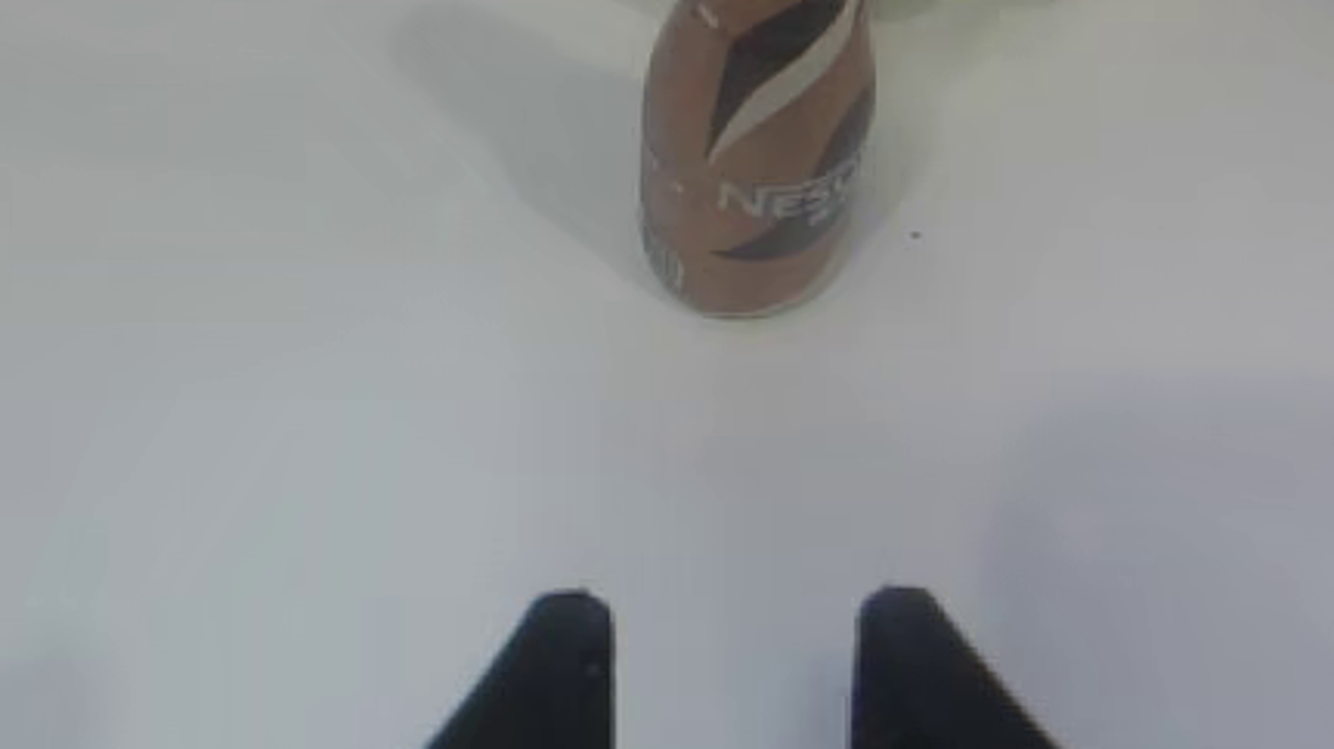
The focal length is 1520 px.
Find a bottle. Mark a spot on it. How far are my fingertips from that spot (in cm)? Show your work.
Where the fingertips would meet: pixel (732, 701), depth ~ 12.0 cm
Bottle: pixel (759, 72), depth ~ 34.1 cm
Ahead = object depth - fingertip depth = 34.1 - 12.0 = 22.1 cm
Right of the fingertips ~ 1.0 cm
Down from the fingertips ~ -8.3 cm
Straight-line distance = sqrt(ahead**2 + right**2 + down**2) = sqrt(22.1**2 + 1.0**2 + (-8.3)**2) = 23.6 cm
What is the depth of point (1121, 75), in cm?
48.1
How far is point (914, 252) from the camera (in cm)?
44.1
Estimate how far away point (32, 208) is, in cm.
43.2
